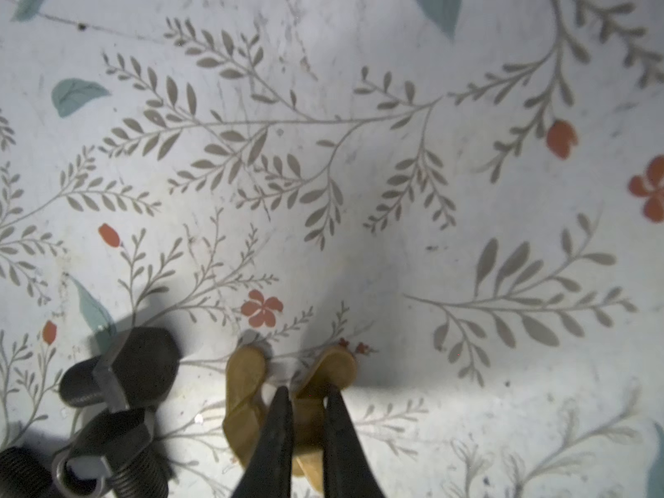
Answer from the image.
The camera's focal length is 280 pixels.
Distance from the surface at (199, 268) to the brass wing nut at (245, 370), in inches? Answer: 1.5
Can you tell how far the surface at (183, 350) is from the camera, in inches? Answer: 4.2
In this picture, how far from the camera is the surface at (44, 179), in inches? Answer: 3.9
